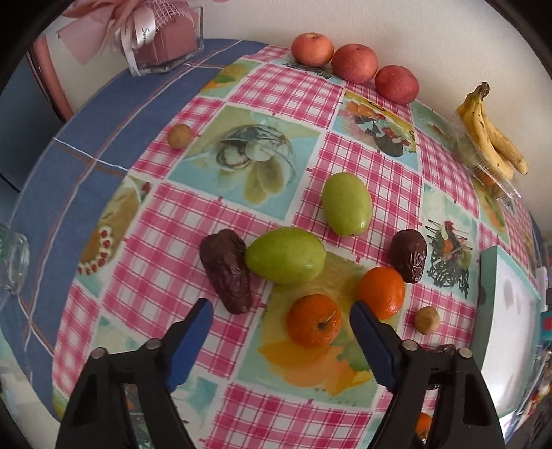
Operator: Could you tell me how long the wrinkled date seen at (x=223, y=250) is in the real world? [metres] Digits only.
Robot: 0.053
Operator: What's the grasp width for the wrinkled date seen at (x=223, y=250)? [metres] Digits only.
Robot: 0.024
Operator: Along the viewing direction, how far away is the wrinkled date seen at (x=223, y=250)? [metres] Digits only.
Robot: 0.122
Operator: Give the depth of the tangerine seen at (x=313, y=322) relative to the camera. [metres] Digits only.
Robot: 0.118
